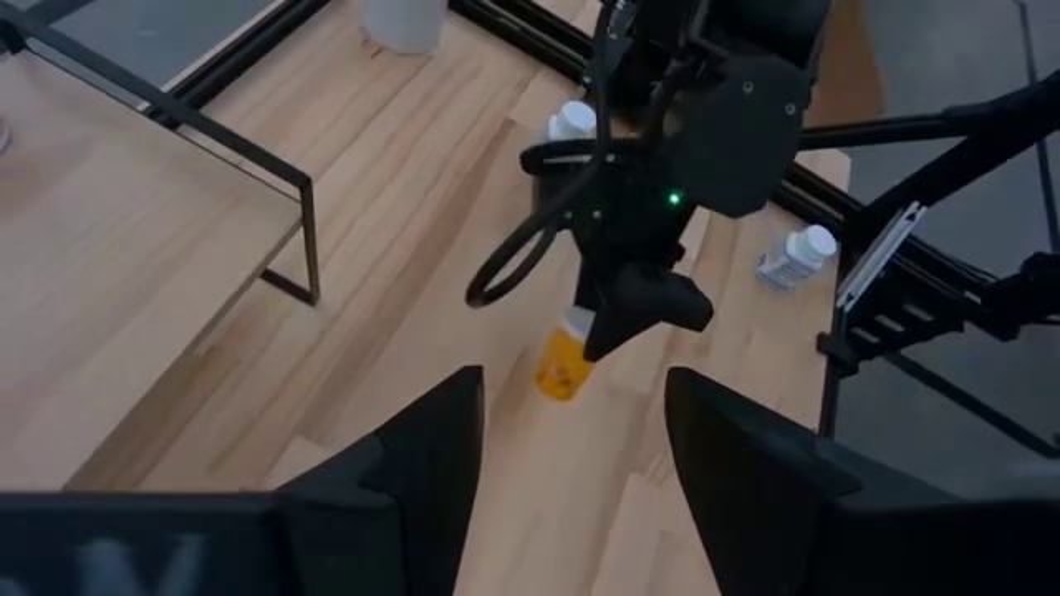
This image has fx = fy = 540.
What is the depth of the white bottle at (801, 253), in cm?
58.7
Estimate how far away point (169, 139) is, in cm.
33.6
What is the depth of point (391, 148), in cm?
56.8
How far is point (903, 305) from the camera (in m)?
0.772
